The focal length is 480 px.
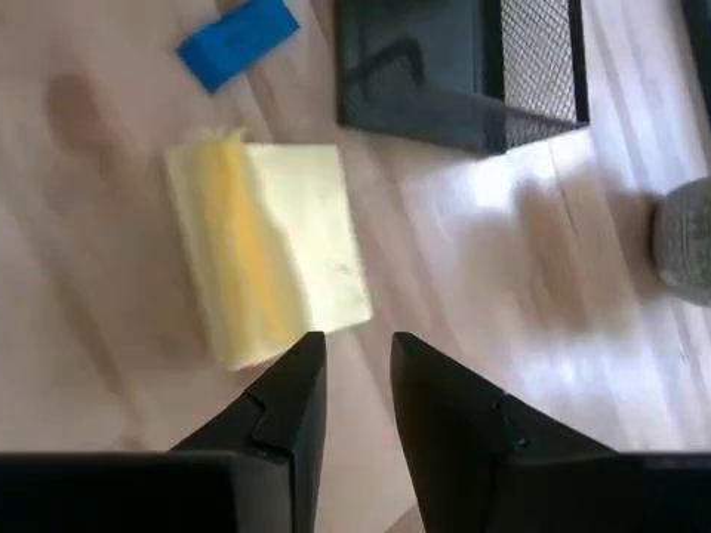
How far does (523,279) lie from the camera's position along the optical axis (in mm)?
283

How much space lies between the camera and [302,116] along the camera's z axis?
202mm

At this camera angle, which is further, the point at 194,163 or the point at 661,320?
the point at 661,320

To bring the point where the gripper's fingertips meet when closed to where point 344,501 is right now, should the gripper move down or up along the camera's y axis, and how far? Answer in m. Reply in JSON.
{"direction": "down", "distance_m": 0.081}

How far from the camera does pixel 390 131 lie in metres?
0.225

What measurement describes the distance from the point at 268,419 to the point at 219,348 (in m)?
0.098

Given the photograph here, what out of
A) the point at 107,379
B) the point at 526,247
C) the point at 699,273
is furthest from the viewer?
the point at 699,273

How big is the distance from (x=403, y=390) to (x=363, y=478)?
136 millimetres

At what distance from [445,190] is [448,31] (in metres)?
0.084

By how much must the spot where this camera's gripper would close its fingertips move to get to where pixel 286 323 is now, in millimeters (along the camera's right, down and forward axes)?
(-26, 0, 49)

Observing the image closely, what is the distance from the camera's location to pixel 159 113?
0.168 meters

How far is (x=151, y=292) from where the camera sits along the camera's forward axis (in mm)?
163

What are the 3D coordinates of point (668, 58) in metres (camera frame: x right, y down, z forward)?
(0.254, -0.170, 0.409)

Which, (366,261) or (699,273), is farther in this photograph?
(699,273)

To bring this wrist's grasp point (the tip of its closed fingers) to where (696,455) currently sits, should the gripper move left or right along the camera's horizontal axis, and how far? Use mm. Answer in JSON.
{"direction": "right", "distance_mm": 23}

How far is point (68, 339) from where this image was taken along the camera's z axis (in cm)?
14.6

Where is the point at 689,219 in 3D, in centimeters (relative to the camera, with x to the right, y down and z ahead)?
(22.2, -3.1, 33.5)

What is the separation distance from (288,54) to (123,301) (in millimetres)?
120

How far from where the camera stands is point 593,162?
332 millimetres

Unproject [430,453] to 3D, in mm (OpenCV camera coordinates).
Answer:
(12, 31, 81)

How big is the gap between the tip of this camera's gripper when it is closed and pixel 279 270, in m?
0.056

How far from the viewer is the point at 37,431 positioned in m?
0.140

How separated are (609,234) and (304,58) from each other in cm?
24.6

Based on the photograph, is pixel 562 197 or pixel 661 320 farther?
pixel 661 320

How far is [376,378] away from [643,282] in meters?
0.250

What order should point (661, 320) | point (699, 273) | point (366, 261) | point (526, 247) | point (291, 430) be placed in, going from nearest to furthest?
1. point (291, 430)
2. point (366, 261)
3. point (526, 247)
4. point (699, 273)
5. point (661, 320)

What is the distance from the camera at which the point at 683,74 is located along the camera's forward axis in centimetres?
42.2
